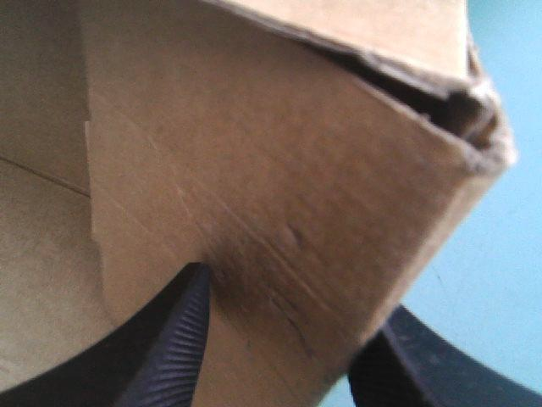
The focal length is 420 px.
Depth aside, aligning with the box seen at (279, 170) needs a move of 0.0 inches to the right and 1.7 inches up.
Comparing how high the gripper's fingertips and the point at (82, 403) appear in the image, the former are higher.
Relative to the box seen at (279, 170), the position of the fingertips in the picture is lower.
